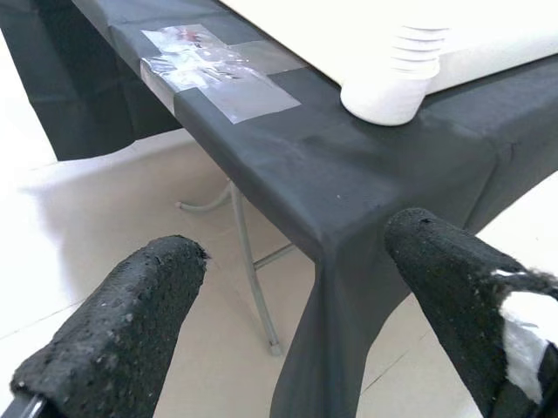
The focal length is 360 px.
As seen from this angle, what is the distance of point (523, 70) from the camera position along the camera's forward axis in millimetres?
333

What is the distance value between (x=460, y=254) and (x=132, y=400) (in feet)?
0.226

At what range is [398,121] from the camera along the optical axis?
0.242 metres

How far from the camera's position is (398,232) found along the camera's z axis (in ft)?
0.315

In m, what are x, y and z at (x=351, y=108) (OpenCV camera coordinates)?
(0.048, -0.070, 0.252)

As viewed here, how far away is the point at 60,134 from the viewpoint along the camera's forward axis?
0.956m

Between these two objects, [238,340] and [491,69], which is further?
[238,340]

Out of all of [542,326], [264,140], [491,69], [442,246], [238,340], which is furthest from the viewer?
[238,340]

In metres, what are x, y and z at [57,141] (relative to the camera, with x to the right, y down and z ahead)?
(-0.626, -0.182, 0.970)

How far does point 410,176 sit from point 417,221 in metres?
0.134

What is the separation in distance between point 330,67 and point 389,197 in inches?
5.33

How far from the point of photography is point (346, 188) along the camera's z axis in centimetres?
19.9

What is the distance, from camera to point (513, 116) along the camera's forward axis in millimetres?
275

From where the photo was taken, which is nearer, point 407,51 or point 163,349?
point 163,349

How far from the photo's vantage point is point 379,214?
0.192m

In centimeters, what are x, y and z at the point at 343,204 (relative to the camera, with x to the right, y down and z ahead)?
(3.2, -0.2, 19.0)

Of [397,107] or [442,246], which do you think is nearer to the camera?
[442,246]

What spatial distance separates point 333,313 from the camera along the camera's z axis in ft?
0.617

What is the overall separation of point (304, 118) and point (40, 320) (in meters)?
0.848

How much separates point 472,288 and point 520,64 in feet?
1.209

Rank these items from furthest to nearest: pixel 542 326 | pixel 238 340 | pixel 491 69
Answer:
pixel 238 340 > pixel 491 69 > pixel 542 326

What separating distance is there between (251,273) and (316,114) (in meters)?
0.695

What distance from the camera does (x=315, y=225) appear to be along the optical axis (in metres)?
0.178
